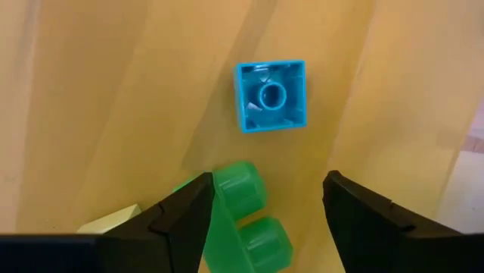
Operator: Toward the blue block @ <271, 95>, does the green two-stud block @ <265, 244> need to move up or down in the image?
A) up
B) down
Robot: A
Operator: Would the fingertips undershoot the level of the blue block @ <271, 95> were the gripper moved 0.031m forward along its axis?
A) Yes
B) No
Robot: B
